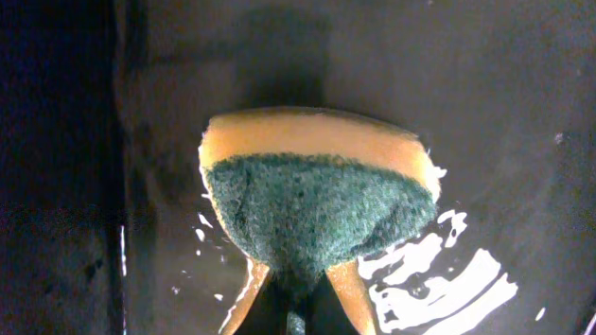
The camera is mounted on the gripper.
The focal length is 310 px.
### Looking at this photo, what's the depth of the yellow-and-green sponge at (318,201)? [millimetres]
The yellow-and-green sponge at (318,201) sits about 87 millimeters away.

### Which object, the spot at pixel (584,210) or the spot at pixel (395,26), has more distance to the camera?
The spot at pixel (584,210) sits farther back.

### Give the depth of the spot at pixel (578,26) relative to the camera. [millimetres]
The depth is 84 millimeters.

